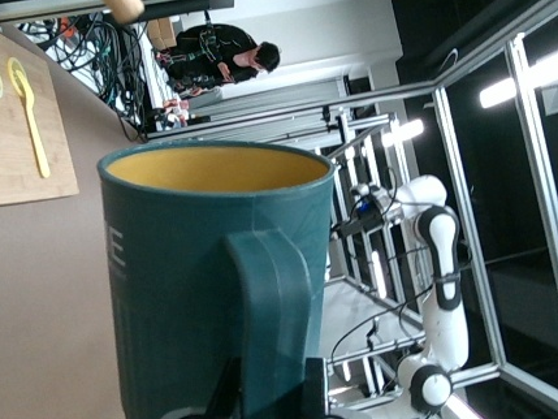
(1) Point to the cup, then give the depth in centimetres.
Solution: (199, 283), 13.9 cm
